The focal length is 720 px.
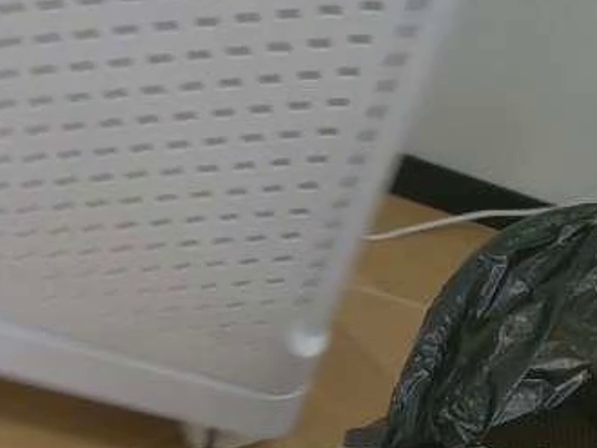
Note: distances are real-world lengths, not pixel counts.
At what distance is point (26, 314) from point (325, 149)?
21.3 cm

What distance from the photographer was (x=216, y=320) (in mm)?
428

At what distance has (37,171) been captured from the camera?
389mm

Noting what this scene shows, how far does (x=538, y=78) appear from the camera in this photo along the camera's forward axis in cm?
86.3

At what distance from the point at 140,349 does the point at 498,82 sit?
602mm

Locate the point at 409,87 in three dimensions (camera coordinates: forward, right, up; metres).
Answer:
(0.354, 0.055, 0.067)

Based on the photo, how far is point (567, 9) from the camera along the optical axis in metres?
0.819

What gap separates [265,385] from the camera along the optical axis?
1.486 ft

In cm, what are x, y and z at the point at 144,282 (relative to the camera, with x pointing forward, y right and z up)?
(41.9, -8.8, -3.4)

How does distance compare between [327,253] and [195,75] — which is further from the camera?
[327,253]

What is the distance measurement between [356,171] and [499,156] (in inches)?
23.48

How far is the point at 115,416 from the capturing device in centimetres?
53.2

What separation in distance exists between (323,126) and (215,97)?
5.4cm

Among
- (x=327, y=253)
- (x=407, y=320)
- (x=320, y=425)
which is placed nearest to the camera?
(x=327, y=253)

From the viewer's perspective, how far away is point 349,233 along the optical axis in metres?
0.401

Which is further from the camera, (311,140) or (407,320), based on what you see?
(407,320)

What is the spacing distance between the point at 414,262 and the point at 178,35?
547 mm

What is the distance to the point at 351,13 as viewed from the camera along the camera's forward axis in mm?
330

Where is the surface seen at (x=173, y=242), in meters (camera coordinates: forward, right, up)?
(0.403, -0.068, -0.011)

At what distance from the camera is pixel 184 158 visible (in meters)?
0.376

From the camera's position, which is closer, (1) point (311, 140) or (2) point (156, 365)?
(1) point (311, 140)

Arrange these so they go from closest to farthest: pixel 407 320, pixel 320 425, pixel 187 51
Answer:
pixel 187 51 < pixel 320 425 < pixel 407 320

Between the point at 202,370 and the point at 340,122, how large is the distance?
18.9cm
